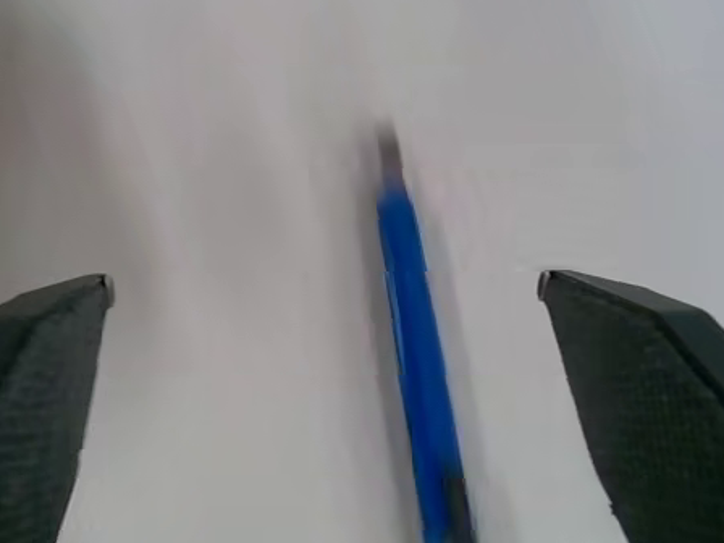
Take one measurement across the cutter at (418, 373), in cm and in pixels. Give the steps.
Actual size ≈ 1.3 cm
Endpoints: (398, 377), (444, 369)
Apparent size = √((444 - 398)² + (377 - 369)²) = 47 px
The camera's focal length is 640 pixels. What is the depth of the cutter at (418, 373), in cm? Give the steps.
Distance from the camera = focal length · actual size / apparent size = 640 · 1.3 / 47 = 17.7 cm
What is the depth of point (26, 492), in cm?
6.9
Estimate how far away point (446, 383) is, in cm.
17.5
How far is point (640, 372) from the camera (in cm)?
7.5
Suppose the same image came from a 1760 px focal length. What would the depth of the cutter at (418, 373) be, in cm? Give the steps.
Distance from the camera = focal length · actual size / apparent size = 1760 · 1.3 / 47 = 48.7 cm
